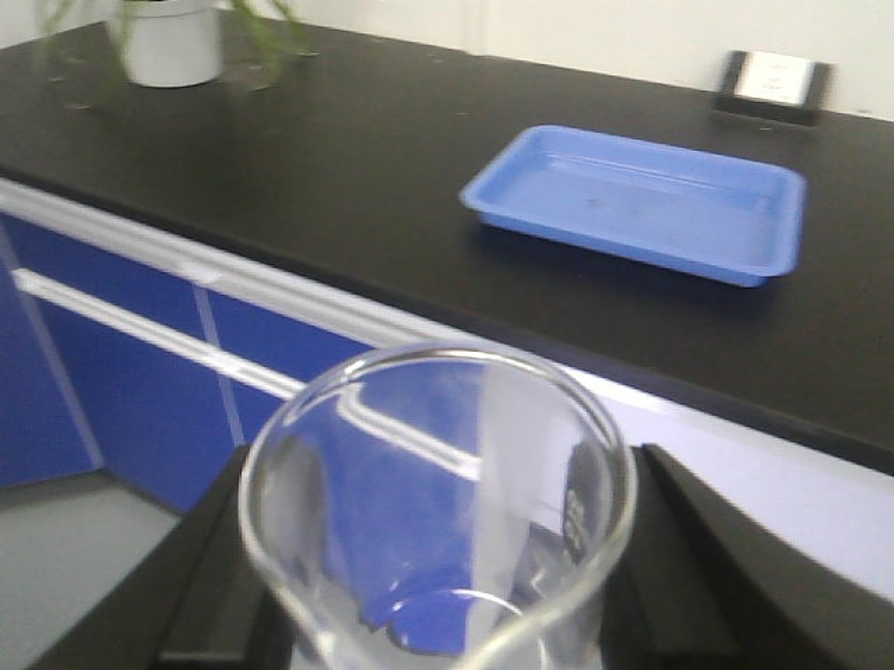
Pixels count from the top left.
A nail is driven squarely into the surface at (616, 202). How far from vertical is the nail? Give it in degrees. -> 1
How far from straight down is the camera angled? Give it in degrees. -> 51
